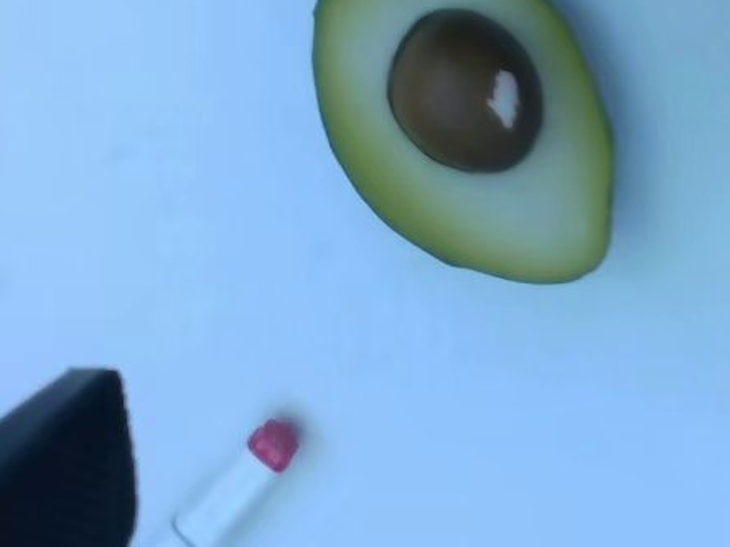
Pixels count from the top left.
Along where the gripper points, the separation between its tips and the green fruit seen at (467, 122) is 0.12 m.
